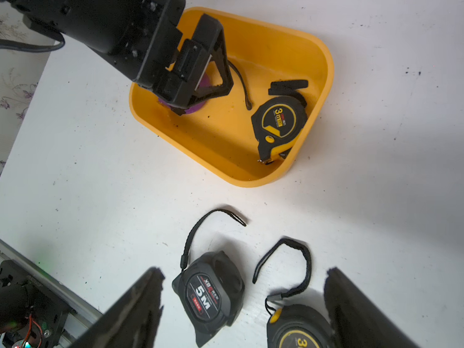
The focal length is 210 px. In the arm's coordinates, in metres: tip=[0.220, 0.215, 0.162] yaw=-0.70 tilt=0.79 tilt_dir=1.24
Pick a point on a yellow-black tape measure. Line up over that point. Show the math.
Yellow-black tape measure: pixel (297, 331)
Where the gripper would land: (286, 244)
Gap right in the image ~ 0.010 m
Gap up in the image ~ -0.063 m
Image right, in the arm's axes = (cos(yaw), sin(yaw)) = (cos(-0.70), sin(-0.70)) = (0.765, -0.644)
Image up, in the arm's axes = (-sin(yaw), cos(yaw)) = (0.644, 0.765)
Move = gap right * image right + gap up * image up = 0.010 * (0.765, -0.644) + (-0.063) * (0.644, 0.765) = (-0.033, -0.055) m
Goal = tip + move = (0.220, 0.215) + (-0.033, -0.055) = (0.187, 0.160) m
Distance to move = sqrt((-0.033)**2 + (-0.055)**2) = 0.064 m
Lined up before moving (within 0.02 m)? 0.064 >= 0.02, so no
